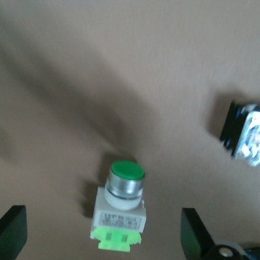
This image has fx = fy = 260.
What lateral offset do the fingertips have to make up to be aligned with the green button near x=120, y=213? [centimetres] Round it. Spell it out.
One centimetre to the right

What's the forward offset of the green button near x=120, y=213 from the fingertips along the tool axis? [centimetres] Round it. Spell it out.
Two centimetres

